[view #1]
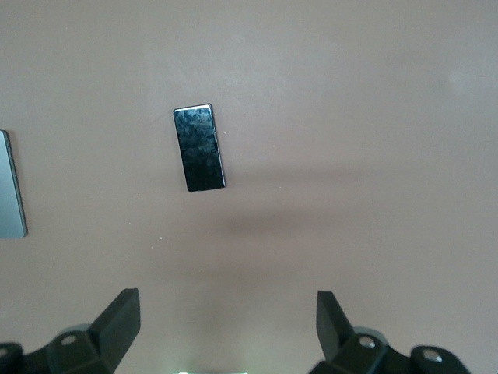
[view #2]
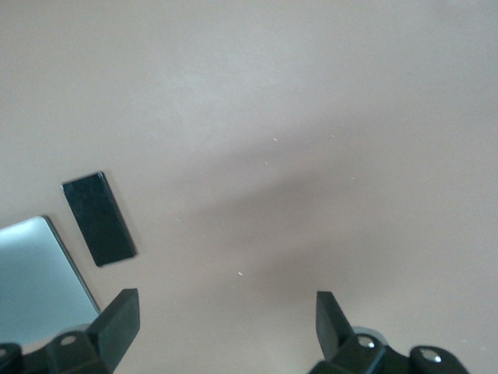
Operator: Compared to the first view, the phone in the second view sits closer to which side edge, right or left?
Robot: left
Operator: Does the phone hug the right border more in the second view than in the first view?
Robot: no
